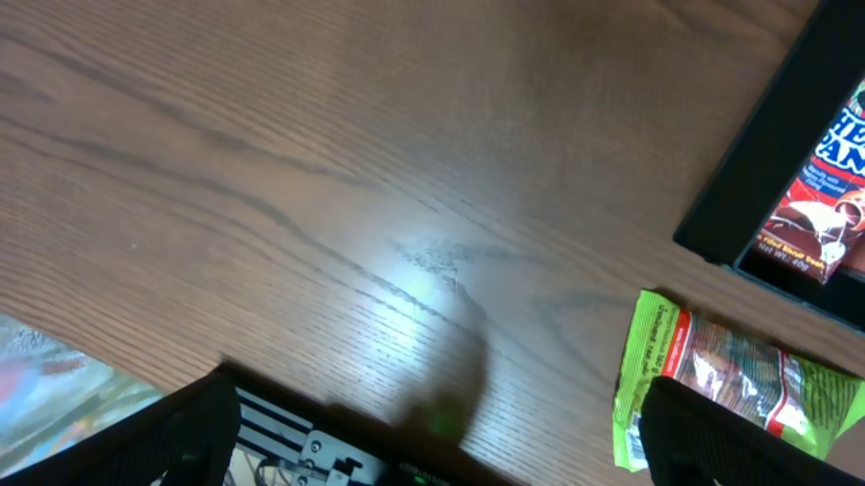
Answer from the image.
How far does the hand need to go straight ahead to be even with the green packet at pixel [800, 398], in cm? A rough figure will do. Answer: Close to 15 centimeters.
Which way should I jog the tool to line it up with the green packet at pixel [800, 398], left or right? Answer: My answer: right.
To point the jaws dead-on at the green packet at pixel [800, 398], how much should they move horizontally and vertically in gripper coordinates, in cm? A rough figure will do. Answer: Move the gripper 25 centimeters to the right and 15 centimeters down.
